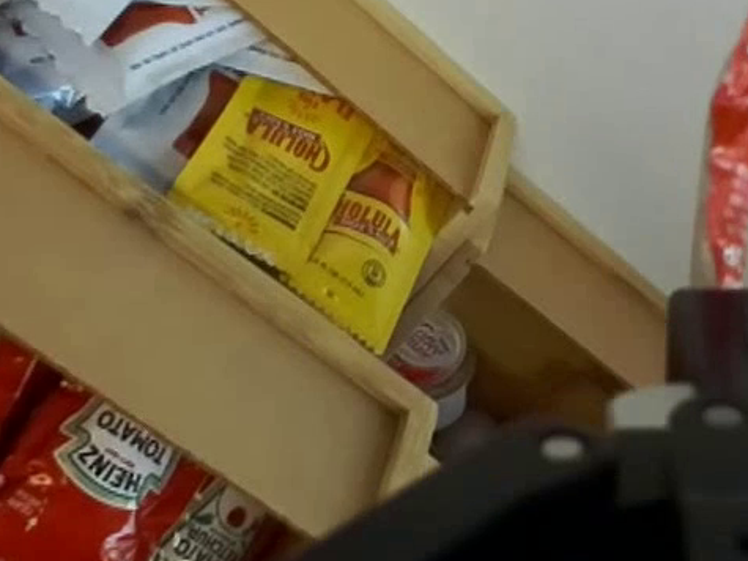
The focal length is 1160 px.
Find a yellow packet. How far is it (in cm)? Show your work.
Position in the image: (265, 175)
Endpoints: (210, 130), (337, 199)
Apparent size = sqrt((337 - 210)^2 + (199 - 130)^2) = 145 px
Physical size: about 3.8 cm
Depth = focal length * physical size / apparent size = 1160 * 3.8 / 145 = 30.4 cm
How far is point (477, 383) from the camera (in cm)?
43.3
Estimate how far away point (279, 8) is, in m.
0.326
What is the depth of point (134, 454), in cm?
23.9
